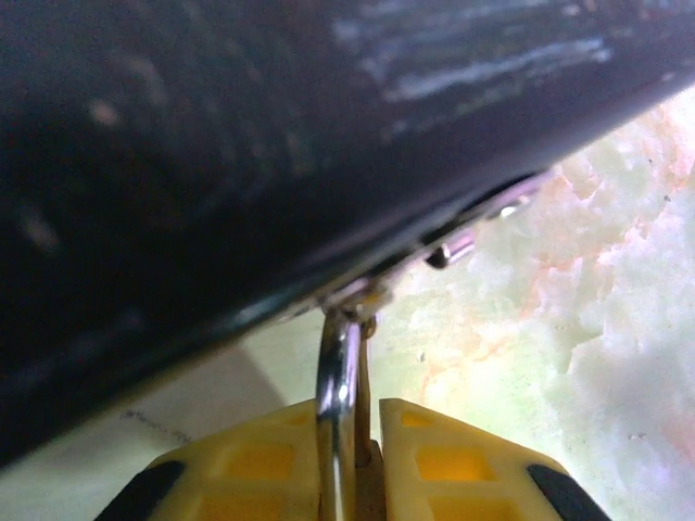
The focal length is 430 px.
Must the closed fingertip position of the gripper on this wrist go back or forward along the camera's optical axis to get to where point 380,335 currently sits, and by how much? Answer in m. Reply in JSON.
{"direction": "forward", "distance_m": 0.021}

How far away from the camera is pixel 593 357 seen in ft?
0.494

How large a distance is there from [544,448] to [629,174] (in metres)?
0.131

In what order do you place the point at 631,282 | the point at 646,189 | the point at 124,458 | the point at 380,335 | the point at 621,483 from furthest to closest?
the point at 646,189
the point at 631,282
the point at 621,483
the point at 380,335
the point at 124,458

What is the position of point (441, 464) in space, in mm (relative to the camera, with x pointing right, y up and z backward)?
(16, -34, -71)

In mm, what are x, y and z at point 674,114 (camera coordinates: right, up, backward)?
(173, 77, -223)

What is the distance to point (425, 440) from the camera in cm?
7.1

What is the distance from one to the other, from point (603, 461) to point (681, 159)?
16.3cm

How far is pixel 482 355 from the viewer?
0.425 ft

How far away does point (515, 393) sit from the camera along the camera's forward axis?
131mm

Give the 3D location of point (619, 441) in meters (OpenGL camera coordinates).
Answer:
(0.094, -0.063, -0.146)

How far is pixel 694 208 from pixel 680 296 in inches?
2.12

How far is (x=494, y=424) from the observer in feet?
0.412

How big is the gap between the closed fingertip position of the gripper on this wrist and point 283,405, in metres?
0.018

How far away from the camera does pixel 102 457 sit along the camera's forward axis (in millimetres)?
83

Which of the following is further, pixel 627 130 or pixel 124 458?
pixel 627 130

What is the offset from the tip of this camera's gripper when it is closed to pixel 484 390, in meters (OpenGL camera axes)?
(0.040, -0.009, -0.032)

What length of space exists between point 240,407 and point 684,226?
0.217 metres

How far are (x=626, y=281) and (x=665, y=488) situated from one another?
75 millimetres

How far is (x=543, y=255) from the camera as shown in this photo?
152mm

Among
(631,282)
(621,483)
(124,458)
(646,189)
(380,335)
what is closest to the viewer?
(124,458)

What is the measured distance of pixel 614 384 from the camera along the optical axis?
0.152 meters

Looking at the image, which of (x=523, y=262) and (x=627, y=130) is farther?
(x=627, y=130)

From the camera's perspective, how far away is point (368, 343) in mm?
113

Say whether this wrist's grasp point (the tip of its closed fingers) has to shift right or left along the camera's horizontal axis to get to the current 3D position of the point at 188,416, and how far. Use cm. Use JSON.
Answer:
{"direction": "left", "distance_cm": 3.5}

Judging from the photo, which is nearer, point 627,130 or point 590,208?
point 590,208
